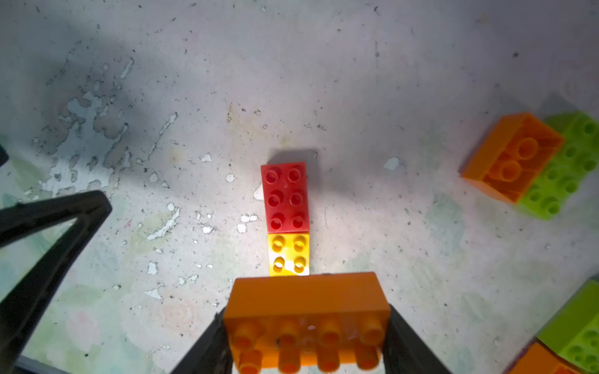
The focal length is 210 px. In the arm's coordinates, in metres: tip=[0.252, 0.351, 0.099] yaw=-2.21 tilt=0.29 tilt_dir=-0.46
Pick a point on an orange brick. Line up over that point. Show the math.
Orange brick: pixel (308, 320)
Going straight down, the gripper lands at: (303, 312)
Gap right in the picture ≈ 0.002 m
Gap up in the picture ≈ 0.009 m (measured parallel to the ground, though from here the point appears below the landing spot)
Picture right, in the arm's axes = (cos(yaw), sin(yaw)) = (cos(-2.21), sin(-2.21)) = (-0.597, -0.803)
Picture up, in the arm's axes = (-sin(yaw), cos(yaw)) = (0.803, -0.597)
Move = gap right × picture right + gap up × picture up = 0.002 × (-0.597, -0.803) + 0.009 × (0.803, -0.597) = (0.006, -0.007) m
Goal = tip + move = (0.252, 0.351) + (0.006, -0.007) = (0.258, 0.344) m
Length of the move = √(0.006² + (-0.007)²) = 0.009 m
Lined up already (within 0.02 m)? 0.009 < 0.02, so yes
